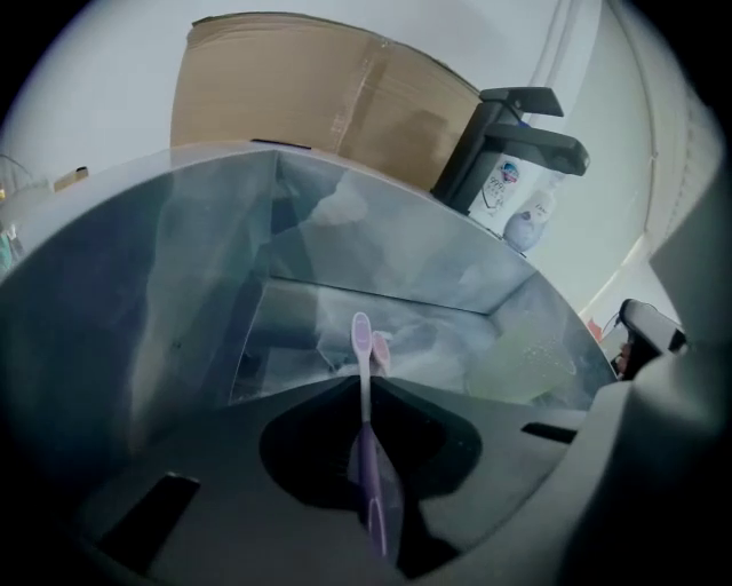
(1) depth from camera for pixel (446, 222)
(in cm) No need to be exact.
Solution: Approx. 16 cm
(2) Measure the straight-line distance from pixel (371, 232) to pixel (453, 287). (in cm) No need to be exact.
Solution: Approx. 15 cm
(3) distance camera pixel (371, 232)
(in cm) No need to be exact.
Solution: Approx. 16 cm
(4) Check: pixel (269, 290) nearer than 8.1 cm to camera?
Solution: No
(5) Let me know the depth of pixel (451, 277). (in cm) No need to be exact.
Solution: Approx. 22 cm
